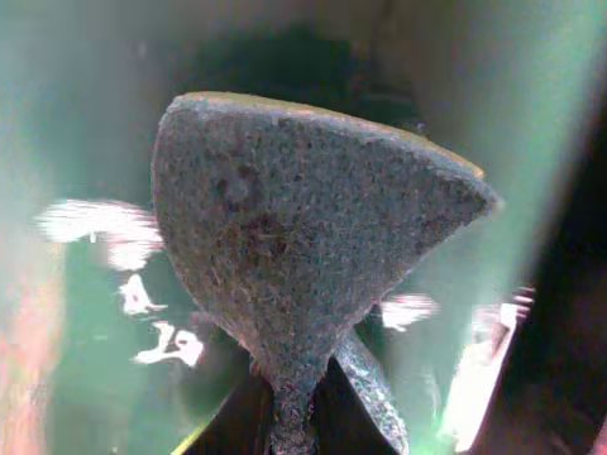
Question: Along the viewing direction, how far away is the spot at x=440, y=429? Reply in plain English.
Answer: Depth: 5.4 inches.

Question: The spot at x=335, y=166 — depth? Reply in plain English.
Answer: Approximately 2.7 inches.

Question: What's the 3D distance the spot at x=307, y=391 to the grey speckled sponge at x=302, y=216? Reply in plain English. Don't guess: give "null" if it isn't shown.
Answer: The distance is about 1.3 inches.

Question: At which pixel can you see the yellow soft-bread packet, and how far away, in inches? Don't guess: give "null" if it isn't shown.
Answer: null

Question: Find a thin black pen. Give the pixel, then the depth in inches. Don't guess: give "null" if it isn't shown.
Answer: null

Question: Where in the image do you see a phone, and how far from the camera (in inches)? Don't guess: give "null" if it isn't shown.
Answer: null

